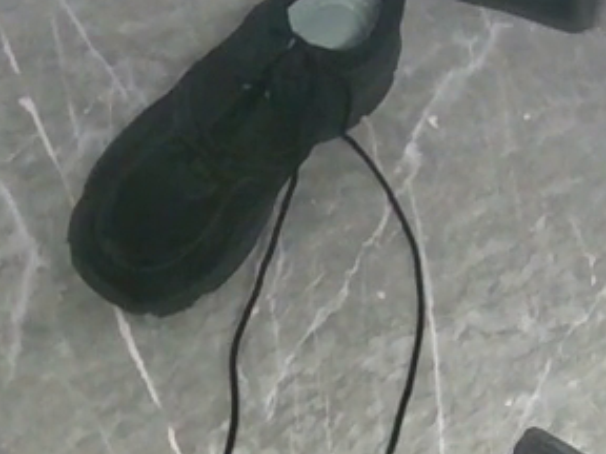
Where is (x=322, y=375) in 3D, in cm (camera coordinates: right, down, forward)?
(1.2, 9.2, 55.6)

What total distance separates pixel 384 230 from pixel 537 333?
4.92 inches

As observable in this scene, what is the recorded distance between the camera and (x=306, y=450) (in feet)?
1.747

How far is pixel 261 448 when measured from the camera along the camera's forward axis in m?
0.526

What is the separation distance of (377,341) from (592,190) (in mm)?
214

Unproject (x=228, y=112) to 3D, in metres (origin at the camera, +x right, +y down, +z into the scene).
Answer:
(-0.042, -0.062, 0.513)

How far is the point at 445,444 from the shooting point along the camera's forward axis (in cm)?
55.9

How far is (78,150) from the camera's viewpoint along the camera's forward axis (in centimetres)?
57.1

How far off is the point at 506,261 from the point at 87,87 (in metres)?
0.301

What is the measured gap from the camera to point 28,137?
565 millimetres

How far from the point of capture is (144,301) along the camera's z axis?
501 millimetres

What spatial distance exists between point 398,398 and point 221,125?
20.1 centimetres

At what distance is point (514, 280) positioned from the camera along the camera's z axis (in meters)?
0.622

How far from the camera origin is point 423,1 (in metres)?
0.698

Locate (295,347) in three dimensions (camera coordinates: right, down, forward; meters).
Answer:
(-0.005, 0.075, 0.558)

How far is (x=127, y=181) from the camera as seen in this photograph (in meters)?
0.507
